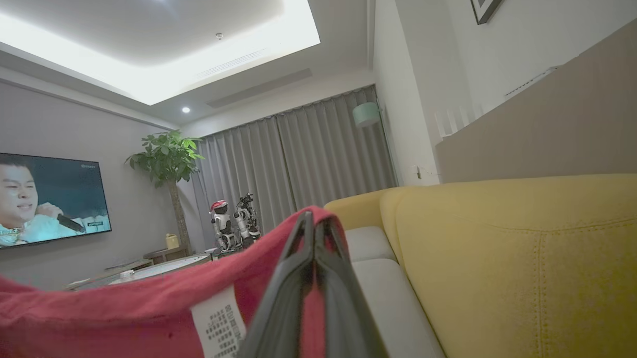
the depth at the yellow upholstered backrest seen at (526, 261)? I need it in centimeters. 27
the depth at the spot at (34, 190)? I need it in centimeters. 188
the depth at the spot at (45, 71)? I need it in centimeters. 219
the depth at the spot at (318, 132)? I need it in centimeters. 364
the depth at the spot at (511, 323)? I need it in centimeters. 27
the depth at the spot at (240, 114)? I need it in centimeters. 383
